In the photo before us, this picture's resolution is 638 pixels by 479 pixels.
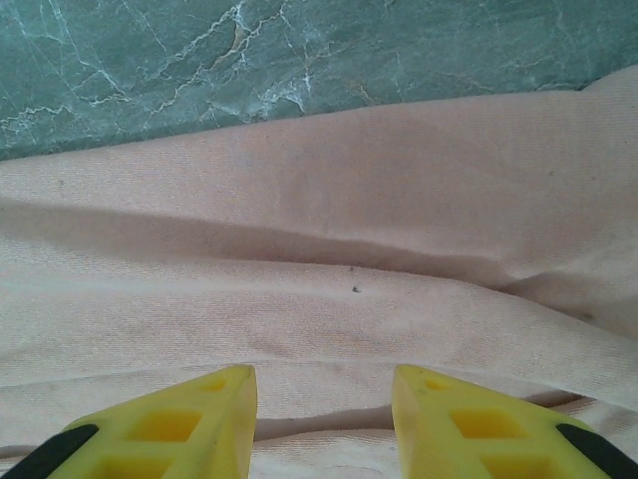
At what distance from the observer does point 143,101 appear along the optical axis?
5.51 inches

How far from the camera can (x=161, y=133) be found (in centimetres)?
14.1

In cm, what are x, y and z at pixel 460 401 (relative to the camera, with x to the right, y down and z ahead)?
(2.5, 3.0, 7.1)

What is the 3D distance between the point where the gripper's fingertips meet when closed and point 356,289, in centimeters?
5.1

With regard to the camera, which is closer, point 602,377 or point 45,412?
point 602,377

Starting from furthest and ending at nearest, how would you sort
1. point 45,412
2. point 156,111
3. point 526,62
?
point 45,412
point 156,111
point 526,62

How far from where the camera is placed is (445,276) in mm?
135

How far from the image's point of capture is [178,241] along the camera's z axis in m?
0.149

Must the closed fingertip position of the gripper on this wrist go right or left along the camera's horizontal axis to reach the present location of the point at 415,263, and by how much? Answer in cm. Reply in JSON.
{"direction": "right", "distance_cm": 3.2}

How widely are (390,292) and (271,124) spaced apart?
72mm

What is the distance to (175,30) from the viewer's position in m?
0.133

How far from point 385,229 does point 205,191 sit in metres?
0.066

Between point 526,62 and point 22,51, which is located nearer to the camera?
point 526,62

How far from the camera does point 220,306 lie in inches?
5.98

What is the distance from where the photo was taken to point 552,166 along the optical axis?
0.121 m

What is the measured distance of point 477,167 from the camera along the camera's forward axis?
0.125 meters

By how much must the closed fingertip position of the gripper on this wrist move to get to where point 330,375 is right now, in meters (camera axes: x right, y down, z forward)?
(0.002, 0.019, 0.057)

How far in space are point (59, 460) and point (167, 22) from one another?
5.18 inches

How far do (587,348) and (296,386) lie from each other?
0.345ft

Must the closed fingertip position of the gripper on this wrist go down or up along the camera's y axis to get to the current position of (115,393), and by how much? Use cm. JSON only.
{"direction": "down", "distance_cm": 3.4}

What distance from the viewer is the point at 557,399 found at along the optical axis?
0.138 metres

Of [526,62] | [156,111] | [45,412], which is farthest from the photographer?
[45,412]

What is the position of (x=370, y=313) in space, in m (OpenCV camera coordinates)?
(0.017, 0.028, 0.142)

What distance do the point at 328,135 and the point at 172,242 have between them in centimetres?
7.2

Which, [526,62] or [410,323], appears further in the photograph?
[410,323]

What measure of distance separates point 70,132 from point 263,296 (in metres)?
0.097

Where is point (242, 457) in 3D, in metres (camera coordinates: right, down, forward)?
(-0.017, 0.046, 0.081)
